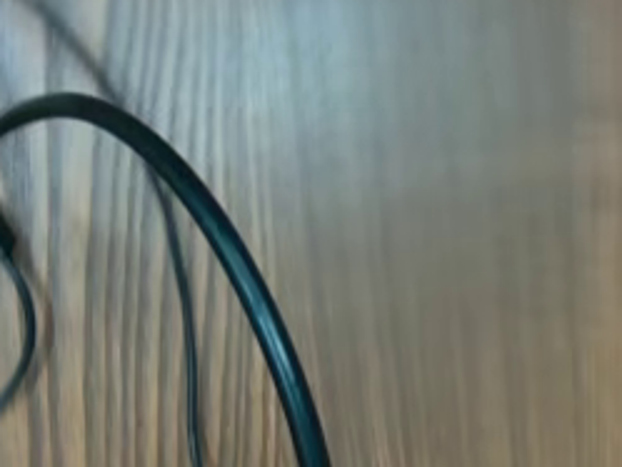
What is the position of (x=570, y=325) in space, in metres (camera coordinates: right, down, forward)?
(0.102, 0.036, 0.314)

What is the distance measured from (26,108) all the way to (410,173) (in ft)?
0.468

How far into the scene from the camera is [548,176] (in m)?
0.316

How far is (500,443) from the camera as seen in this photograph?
310 mm

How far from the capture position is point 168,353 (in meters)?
0.301

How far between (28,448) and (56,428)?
0.013 metres

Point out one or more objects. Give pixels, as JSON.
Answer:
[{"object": "held cable", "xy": [258, 318]}]

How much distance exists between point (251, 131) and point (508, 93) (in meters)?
0.099

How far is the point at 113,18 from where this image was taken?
0.305 metres

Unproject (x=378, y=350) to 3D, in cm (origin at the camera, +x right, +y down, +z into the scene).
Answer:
(2.6, 4.5, 30.7)

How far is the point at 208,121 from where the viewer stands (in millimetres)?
306

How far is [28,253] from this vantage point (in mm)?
299

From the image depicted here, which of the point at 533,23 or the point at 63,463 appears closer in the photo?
the point at 63,463

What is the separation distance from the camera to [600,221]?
317 mm

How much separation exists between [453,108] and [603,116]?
2.36 inches

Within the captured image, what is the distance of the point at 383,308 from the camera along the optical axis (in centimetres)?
30.8
